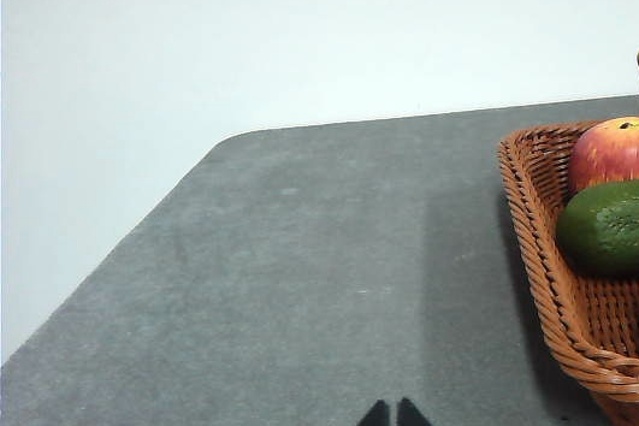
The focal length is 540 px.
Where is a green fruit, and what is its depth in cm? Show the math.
Position in the image: (619, 226)
Endpoints: (630, 181), (630, 276)
Size in the image = 276 - 181 = 95 px
Physical size: about 5.6 cm
Depth = focal length * physical size / size in the image = 540 * 5.6 / 95 = 31.8 cm
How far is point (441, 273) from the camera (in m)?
0.380
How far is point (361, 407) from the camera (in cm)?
28.3
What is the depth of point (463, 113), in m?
0.695
